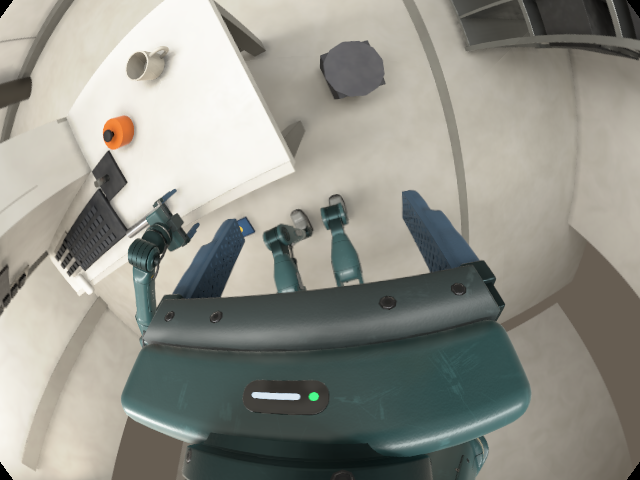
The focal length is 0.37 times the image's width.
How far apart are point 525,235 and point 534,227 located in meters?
0.131

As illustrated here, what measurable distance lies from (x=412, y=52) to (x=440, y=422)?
1469mm

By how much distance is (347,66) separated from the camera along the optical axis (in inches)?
28.25

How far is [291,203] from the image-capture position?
1.456m

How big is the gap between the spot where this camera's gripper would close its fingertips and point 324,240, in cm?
146.3

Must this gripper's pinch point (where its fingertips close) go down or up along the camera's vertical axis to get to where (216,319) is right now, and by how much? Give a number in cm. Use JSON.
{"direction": "down", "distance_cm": 3.9}

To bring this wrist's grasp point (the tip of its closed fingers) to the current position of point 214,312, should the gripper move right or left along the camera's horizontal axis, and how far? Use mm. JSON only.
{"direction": "left", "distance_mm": 32}

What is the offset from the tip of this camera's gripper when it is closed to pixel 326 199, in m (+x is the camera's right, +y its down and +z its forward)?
(0.041, -0.236, 1.291)

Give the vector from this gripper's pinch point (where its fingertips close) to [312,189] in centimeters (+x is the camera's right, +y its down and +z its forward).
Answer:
(-4.4, -29.2, 125.3)

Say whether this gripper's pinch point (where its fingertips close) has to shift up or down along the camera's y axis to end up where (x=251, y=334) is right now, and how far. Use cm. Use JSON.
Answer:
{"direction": "down", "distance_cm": 4.0}

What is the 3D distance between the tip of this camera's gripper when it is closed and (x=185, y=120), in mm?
541

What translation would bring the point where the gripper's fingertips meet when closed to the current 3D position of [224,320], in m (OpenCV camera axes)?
(-0.027, 0.039, -0.089)

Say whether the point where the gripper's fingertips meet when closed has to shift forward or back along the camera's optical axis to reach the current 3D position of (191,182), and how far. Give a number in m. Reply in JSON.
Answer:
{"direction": "forward", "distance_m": 0.411}

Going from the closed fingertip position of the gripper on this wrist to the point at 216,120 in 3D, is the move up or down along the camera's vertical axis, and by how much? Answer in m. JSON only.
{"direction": "up", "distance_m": 0.272}

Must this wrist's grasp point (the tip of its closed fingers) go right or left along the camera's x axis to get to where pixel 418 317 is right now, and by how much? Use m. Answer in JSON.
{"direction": "right", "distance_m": 0.025}

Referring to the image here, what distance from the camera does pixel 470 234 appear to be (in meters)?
1.591

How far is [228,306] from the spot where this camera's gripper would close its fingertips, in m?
0.096

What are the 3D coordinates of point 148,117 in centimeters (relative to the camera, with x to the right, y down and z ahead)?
(-45.8, -32.7, 44.8)

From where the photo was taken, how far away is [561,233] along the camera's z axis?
1583 millimetres

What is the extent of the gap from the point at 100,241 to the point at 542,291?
4.200 meters
